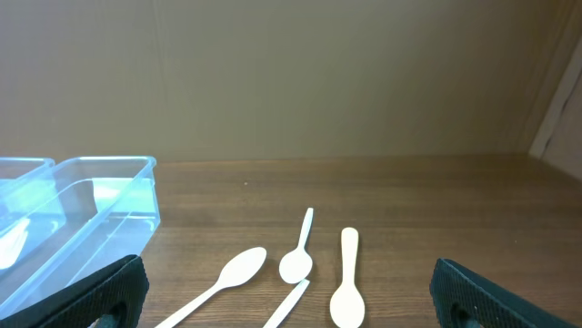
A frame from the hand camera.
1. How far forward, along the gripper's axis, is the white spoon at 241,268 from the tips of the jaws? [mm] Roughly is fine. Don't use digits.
One hundred ninety-one millimetres.
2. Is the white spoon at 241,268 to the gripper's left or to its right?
Left.
